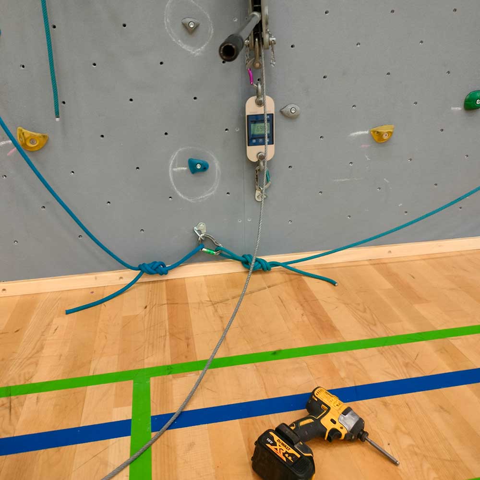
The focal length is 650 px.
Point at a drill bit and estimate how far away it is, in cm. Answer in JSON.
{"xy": [382, 451], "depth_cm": 142.5}
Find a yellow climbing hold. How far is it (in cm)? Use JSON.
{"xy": [31, 139], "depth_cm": 171.6}
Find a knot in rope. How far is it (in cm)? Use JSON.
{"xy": [257, 263], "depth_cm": 194.2}
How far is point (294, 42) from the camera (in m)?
1.74
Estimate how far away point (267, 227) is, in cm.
195.1
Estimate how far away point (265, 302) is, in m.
1.84
